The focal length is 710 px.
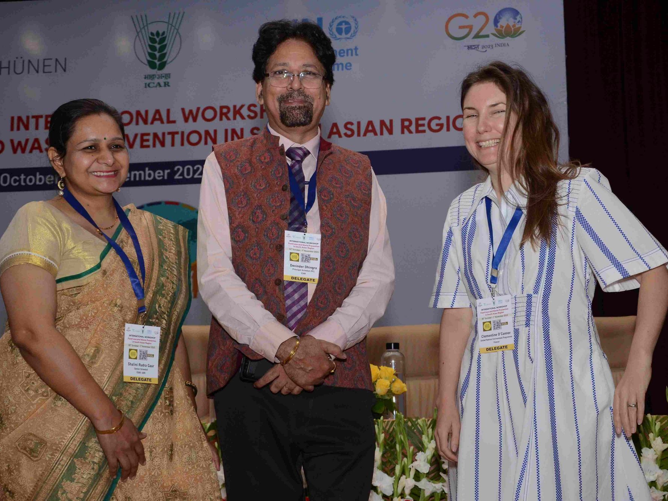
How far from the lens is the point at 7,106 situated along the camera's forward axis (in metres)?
6.08

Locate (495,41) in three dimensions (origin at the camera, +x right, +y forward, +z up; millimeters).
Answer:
(1261, 5526, 1637)

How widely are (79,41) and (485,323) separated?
5278 millimetres

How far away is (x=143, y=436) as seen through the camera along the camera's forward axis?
2058 mm

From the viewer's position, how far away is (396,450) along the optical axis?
2600mm

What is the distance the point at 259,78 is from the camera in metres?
2.32

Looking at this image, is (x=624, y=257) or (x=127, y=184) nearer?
(x=624, y=257)

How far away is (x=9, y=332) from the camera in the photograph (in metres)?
2.06

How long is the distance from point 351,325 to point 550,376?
56 centimetres

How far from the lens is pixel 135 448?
2016mm

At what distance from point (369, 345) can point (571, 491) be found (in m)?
3.54

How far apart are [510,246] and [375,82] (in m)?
3.93

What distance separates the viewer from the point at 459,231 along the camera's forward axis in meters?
2.08

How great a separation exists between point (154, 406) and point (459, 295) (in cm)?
96

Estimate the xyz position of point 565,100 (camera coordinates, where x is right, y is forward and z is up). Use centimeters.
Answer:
(179, 545, 116)

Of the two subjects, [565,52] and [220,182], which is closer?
[220,182]

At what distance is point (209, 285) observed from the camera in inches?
80.3

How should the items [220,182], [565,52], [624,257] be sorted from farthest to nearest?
[565,52] > [220,182] > [624,257]

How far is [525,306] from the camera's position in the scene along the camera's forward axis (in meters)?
1.85

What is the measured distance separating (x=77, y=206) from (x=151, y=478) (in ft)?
2.76

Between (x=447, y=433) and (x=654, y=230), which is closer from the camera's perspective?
(x=447, y=433)

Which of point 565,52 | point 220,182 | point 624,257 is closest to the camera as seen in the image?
point 624,257

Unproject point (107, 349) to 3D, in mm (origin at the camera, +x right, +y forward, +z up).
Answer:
(-655, 2066, -286)
